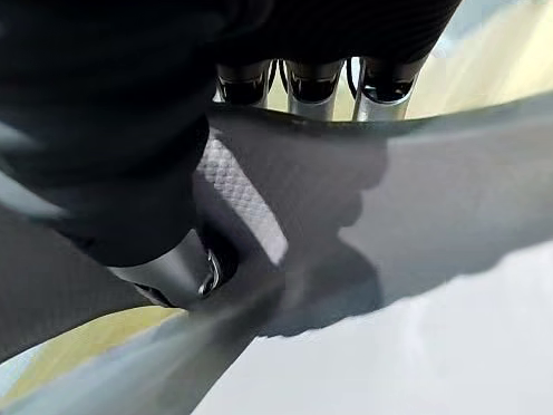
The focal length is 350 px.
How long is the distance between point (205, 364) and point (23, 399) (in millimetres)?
112

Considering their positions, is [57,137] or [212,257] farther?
[212,257]

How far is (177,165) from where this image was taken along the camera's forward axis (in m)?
0.05

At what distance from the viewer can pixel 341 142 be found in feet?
0.31

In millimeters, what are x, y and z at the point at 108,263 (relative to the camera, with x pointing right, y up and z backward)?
(-35, -12, -75)

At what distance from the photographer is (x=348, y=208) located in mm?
107

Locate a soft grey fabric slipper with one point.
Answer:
[416,230]

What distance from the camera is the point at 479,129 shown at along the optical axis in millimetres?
102

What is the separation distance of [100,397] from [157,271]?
0.154 feet

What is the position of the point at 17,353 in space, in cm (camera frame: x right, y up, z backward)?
(-8.6, -4.8, -11.6)

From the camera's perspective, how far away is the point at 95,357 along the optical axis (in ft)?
0.52

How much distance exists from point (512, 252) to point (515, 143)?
1.40 inches

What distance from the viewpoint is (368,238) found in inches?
4.44

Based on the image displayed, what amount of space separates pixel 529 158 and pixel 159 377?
0.12 metres

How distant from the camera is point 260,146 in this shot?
0.289 feet

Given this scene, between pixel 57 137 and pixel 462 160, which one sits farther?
pixel 462 160

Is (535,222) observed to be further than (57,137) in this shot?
Yes

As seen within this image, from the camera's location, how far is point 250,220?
0.10 m
